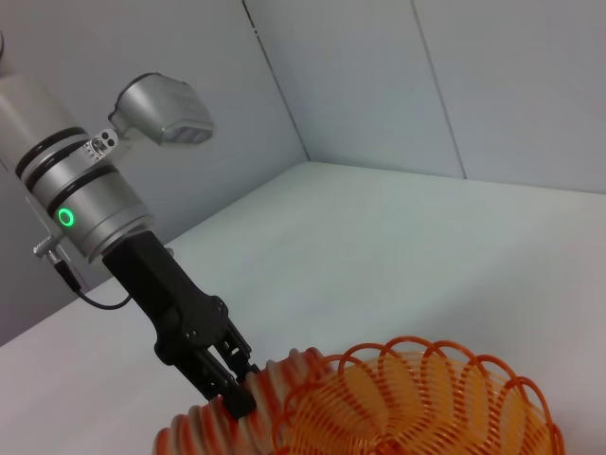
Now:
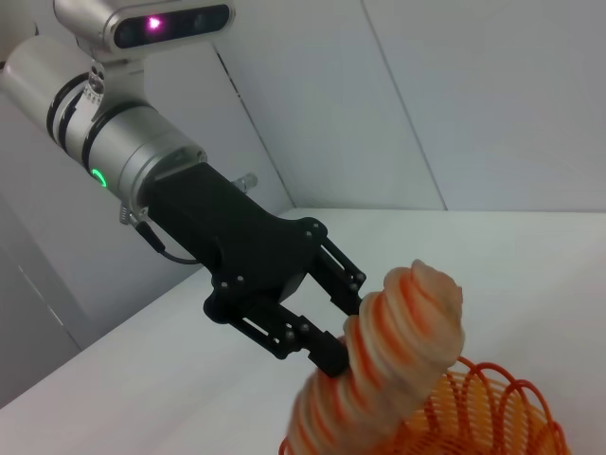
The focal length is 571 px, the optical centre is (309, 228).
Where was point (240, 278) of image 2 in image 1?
moved
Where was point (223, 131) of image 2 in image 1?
[240, 75]
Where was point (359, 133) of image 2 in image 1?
[380, 90]
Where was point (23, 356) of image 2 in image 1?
[29, 290]
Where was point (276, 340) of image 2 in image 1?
moved
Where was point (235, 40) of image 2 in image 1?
out of view
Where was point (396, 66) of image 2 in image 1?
[425, 23]
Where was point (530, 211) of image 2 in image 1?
[552, 189]
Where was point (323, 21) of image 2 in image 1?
out of view
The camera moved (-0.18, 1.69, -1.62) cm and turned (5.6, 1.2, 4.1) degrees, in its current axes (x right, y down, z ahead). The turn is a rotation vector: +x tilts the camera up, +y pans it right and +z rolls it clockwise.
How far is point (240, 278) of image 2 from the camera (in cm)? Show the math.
In image 1: it moved, so can't triangulate
Depth by eye ≈ 28.0 cm
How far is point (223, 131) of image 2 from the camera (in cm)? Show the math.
In image 1: (240, 75)
Lens distortion: small
With the camera's turn undone = (240, 75) rotated by (-5.6, -1.2, -4.1) degrees = (221, 139)
Shift in y = 139 - 131 = 8 px, too small to triangulate
Depth by eye ≈ 95.0 cm
